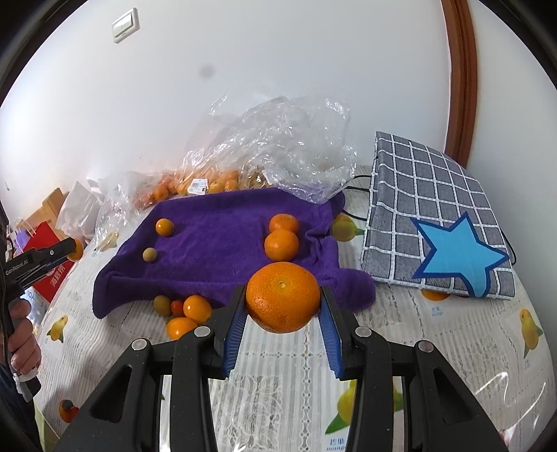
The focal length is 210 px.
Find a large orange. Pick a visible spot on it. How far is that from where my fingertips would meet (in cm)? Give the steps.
Where the fingertips would meet: at (284, 295), depth ≈ 12.9 cm
Large orange: at (283, 297), depth ≈ 10.1 cm
Ahead = object depth − fingertip depth = 10.1 − 12.9 = -2.8 cm
Right of the fingertips ≈ -0.1 cm
Down from the fingertips ≈ -0.7 cm
Distance = √(ahead² + right² + down²) = √((-2.8)² + (-0.1)² + (-0.7)²) = 2.9 cm
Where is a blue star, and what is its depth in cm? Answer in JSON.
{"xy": [459, 255], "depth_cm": 20.9}
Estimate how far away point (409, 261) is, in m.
0.222
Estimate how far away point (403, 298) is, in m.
0.207
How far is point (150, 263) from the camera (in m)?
0.300
